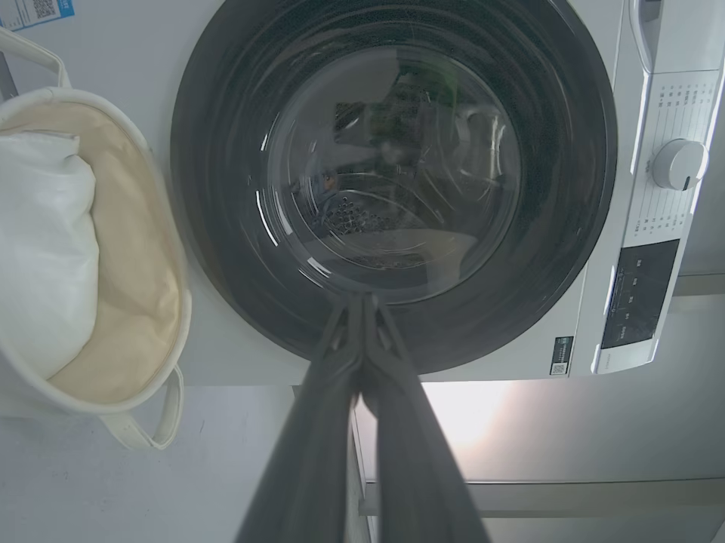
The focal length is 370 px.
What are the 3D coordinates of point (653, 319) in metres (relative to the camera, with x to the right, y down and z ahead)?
(0.378, 0.063, 0.473)

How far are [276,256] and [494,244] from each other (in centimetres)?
26.8

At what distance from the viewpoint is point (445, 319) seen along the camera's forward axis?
463mm

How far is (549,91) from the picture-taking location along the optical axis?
35.6cm

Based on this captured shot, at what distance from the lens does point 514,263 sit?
17.18 inches

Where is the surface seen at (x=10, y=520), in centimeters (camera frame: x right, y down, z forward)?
(-44.8, 31.9, 45.8)

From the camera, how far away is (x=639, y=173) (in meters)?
0.40

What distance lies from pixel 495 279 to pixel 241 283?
1.018 ft

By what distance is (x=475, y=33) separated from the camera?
35.8cm

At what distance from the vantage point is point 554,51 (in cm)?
33.4

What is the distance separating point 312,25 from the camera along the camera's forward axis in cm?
36.5

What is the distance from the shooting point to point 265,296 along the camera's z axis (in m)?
0.48

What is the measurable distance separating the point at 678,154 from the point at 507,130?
0.18 meters

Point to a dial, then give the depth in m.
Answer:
(677,164), 0.381 m
